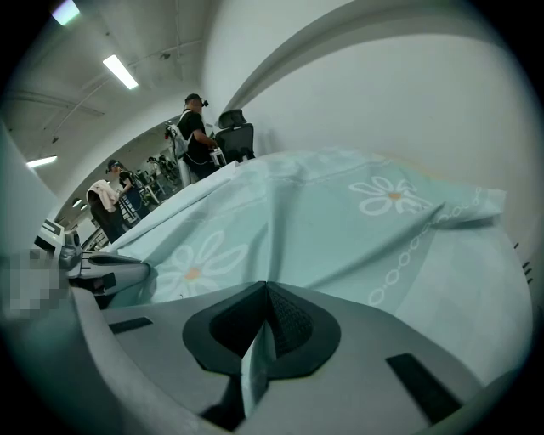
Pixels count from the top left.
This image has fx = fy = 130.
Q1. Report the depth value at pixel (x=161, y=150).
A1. The estimated depth of pixel (x=161, y=150) from the camera is 333.8 cm.

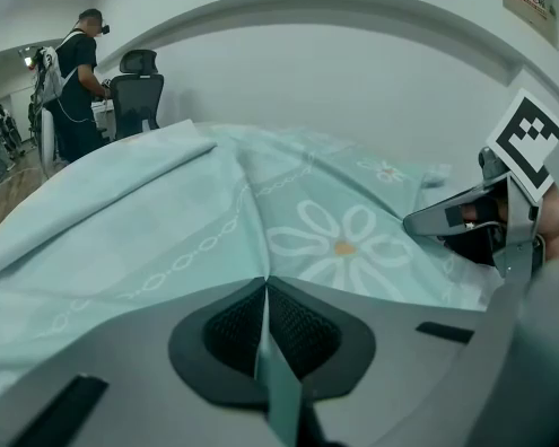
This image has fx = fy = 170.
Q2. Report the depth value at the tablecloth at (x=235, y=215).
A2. The estimated depth of the tablecloth at (x=235, y=215) from the camera is 16.3 cm.

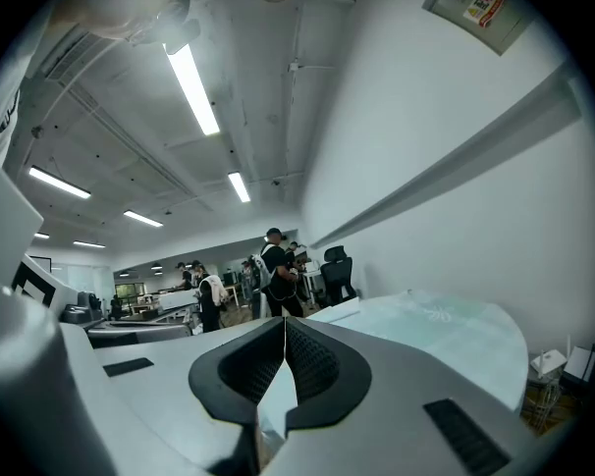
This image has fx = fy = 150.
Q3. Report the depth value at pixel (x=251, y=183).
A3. The estimated depth of pixel (x=251, y=183) from the camera is 328.7 cm.

